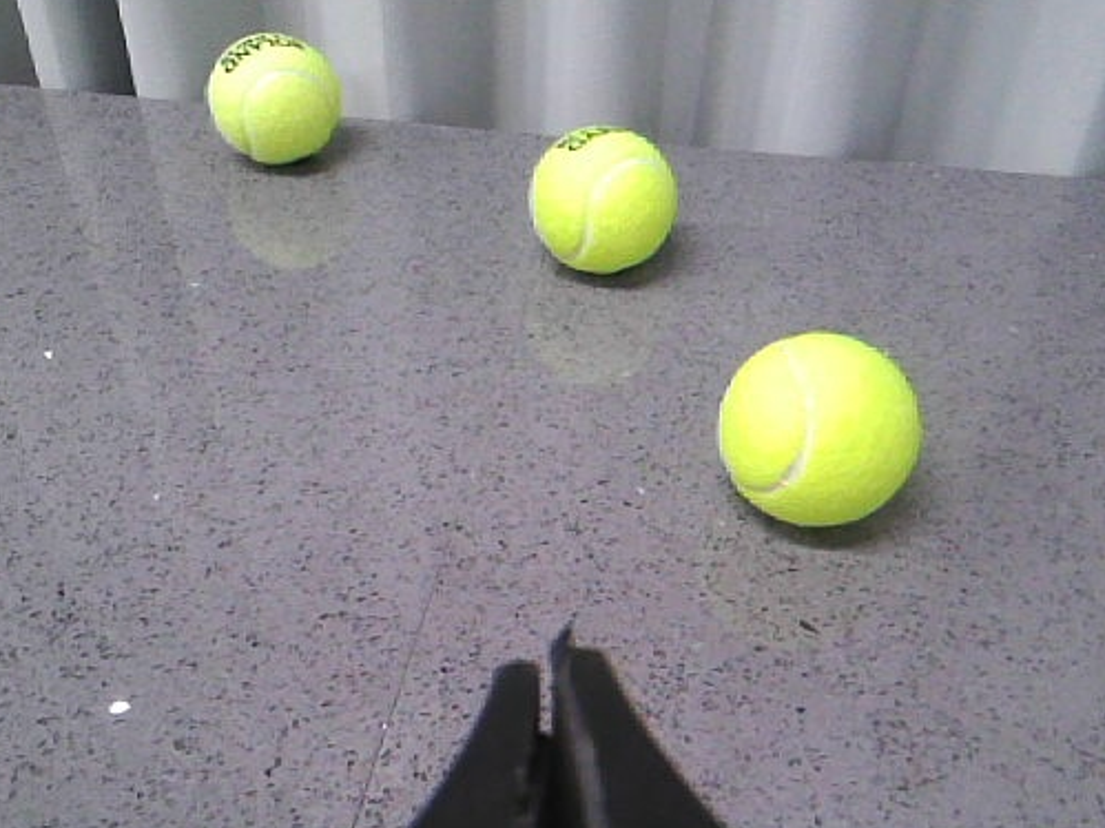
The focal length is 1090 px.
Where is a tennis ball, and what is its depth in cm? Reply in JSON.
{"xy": [818, 419], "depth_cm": 35.2}
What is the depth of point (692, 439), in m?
0.426
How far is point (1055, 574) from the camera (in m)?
0.373
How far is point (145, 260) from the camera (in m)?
0.523
